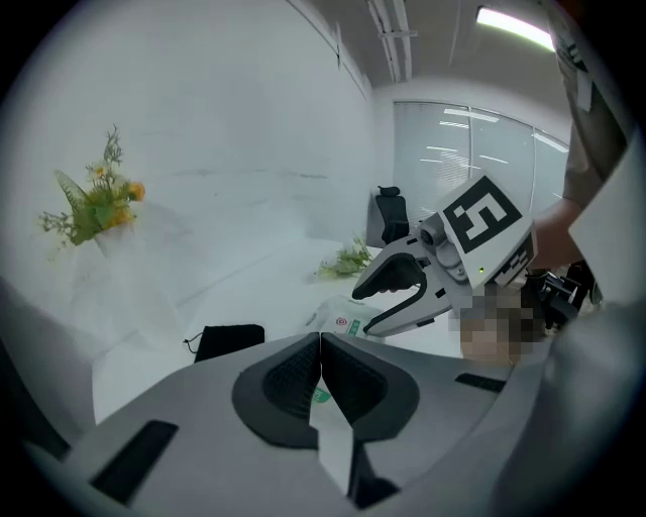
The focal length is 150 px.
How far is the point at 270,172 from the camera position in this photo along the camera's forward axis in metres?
0.50

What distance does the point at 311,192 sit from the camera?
2.485 feet

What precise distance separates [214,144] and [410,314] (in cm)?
54.3

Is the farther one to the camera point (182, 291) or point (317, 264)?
point (317, 264)

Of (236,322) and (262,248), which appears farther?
(262,248)

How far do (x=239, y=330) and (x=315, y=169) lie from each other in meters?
0.80

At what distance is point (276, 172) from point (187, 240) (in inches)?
15.41

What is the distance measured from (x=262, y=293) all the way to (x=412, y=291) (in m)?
0.38

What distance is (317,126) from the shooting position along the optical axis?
0.67m

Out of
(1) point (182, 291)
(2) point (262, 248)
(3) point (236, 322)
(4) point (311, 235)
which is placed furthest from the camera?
(4) point (311, 235)

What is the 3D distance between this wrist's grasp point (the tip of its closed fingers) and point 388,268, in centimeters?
11.3

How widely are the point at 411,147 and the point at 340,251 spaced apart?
7.874 feet

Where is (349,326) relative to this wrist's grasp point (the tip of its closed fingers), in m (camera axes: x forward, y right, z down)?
(0.106, 0.033, 0.051)

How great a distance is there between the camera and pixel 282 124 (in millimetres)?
476

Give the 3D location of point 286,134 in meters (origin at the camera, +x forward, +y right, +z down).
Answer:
(0.511, -0.148, -0.501)

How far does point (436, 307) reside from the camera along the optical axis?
0.12m

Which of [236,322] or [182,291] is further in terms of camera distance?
[182,291]

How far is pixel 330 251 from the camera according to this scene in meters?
0.61

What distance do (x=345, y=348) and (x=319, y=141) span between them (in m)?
0.94

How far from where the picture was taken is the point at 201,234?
1.106 feet

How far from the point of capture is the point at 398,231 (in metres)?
1.63

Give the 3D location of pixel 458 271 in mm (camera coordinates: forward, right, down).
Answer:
(105, 118, 12)

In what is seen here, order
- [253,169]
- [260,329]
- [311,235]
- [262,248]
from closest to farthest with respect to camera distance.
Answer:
1. [260,329]
2. [253,169]
3. [262,248]
4. [311,235]

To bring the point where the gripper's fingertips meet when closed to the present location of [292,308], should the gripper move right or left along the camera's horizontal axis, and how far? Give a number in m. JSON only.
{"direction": "left", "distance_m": 0.073}

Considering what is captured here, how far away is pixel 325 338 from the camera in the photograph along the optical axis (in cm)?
9.8

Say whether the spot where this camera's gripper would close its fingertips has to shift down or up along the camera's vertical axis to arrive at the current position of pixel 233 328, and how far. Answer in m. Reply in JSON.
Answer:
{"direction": "down", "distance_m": 0.065}

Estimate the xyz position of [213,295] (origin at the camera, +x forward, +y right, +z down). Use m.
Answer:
(0.346, -0.288, 0.100)
